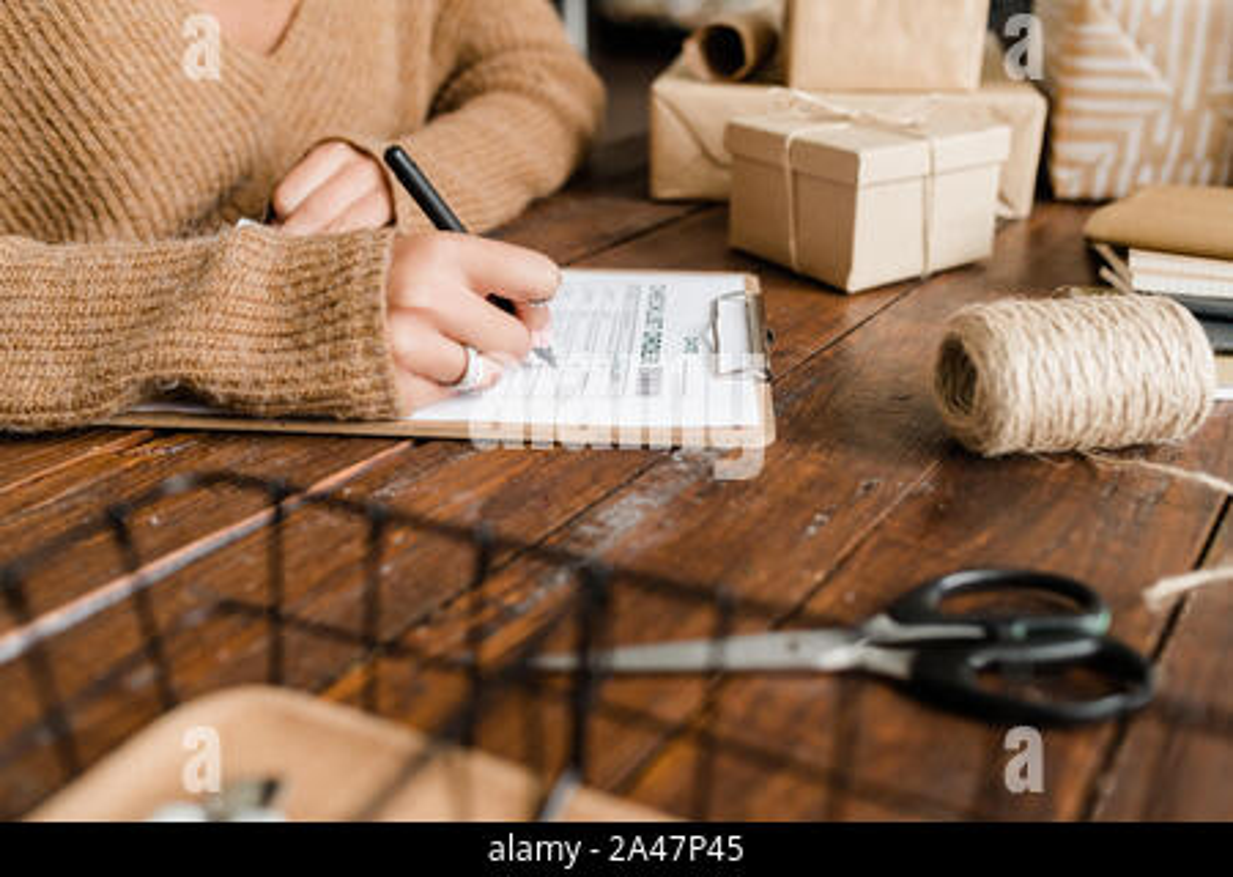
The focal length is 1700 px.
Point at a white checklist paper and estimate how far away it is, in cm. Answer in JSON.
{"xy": [595, 376], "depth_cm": 73.8}
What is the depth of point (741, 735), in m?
0.53
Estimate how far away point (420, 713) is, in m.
0.54
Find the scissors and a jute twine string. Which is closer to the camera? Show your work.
Scissors: at (938, 648), depth ~ 55.3 cm
Jute twine string: at (1080, 387), depth ~ 65.2 cm
Compare the depths: 55.3 < 65.2
Closer: scissors
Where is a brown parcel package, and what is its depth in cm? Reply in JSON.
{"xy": [316, 771], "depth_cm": 50.8}
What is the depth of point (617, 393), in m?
0.72
